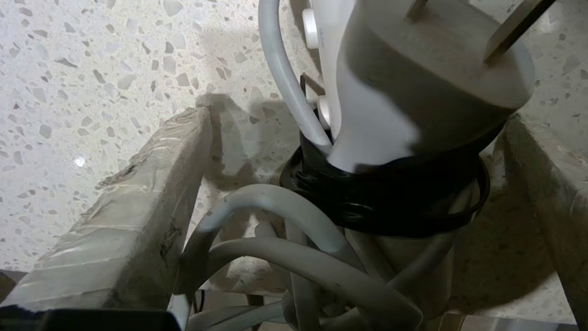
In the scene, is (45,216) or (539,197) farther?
(45,216)

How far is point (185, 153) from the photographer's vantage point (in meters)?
0.104

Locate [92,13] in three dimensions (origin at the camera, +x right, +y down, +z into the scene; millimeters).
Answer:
(-63, -48, 124)

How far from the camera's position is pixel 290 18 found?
11.6 centimetres

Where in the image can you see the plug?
(424, 74)

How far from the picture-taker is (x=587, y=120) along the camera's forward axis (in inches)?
4.65

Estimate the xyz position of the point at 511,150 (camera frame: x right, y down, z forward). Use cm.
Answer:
(7.3, -0.5, 12.4)

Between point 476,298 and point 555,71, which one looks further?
point 476,298

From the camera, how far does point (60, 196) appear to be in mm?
164

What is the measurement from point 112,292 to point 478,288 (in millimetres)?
141

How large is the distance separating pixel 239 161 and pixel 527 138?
95mm

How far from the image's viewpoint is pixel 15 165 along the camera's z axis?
0.524ft

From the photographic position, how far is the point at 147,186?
0.302 feet

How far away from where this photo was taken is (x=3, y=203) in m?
0.170

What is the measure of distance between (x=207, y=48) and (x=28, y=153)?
0.086m

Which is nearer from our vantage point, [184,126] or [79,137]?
[184,126]

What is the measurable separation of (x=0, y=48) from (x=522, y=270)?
20.7 cm

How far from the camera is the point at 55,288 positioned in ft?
0.230
